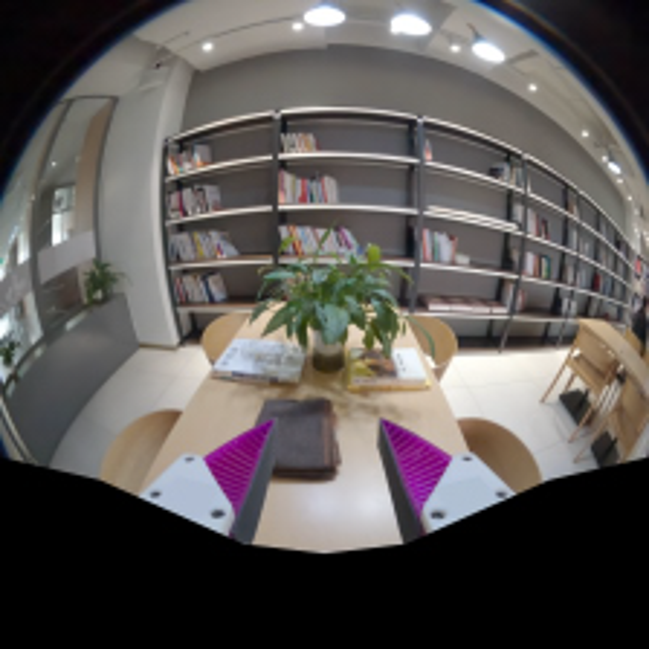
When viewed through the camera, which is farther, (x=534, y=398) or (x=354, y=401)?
(x=534, y=398)

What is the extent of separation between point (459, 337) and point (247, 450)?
2715 mm

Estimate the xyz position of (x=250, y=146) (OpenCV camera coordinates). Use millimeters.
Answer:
(-645, -1535, 1724)

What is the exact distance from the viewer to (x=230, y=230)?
209.3cm

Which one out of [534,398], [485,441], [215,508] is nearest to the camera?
[215,508]

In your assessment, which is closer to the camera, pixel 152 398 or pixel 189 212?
pixel 152 398

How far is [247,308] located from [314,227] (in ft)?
2.887

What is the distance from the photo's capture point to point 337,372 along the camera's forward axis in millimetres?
735

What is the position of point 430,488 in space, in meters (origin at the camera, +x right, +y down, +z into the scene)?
(0.041, 0.064, 0.077)

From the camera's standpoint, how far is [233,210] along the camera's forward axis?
1769 mm

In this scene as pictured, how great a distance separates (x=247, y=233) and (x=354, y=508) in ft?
7.264

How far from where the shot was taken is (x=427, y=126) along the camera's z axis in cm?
145.3

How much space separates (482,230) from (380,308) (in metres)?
2.142

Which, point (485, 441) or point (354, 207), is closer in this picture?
point (485, 441)

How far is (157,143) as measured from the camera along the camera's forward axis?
54.00 inches

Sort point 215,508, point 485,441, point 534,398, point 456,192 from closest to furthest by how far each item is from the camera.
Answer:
point 215,508, point 485,441, point 534,398, point 456,192

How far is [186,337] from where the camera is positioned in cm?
241.0

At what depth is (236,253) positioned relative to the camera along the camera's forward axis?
2.127 metres

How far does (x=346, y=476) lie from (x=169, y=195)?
8.038 feet

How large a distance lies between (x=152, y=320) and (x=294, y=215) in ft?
5.644

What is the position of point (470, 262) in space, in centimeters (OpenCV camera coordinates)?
(138.1, -58.3, 207.2)

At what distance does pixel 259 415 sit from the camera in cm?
52.2

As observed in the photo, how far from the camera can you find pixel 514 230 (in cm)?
163.5
